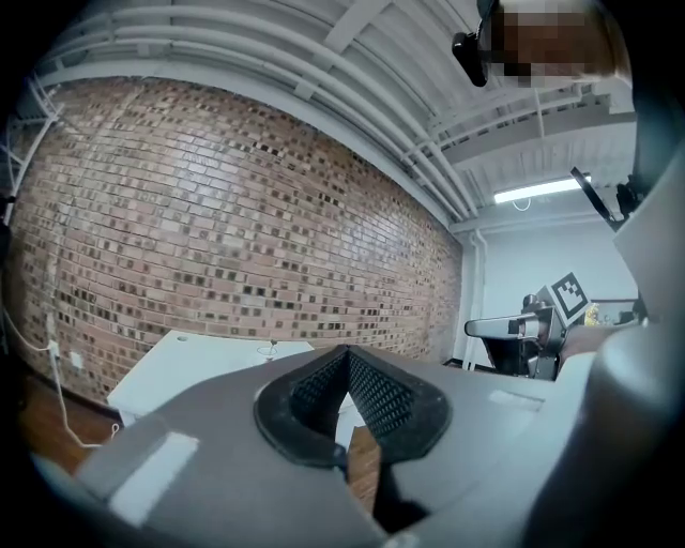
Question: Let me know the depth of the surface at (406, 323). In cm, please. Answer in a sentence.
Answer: The surface at (406, 323) is at a depth of 165.4 cm.

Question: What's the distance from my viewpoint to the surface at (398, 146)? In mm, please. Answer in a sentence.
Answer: Relative to the camera, the surface at (398, 146) sits at a depth of 1301 mm.

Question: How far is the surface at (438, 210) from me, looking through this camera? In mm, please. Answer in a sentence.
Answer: The surface at (438, 210) is at a depth of 2233 mm.

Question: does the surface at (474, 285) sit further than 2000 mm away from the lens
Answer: Yes

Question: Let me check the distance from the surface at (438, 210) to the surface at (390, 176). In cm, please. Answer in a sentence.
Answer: The segment joining the surface at (438, 210) and the surface at (390, 176) has a length of 119.2 cm.

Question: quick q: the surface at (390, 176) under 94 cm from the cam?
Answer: No

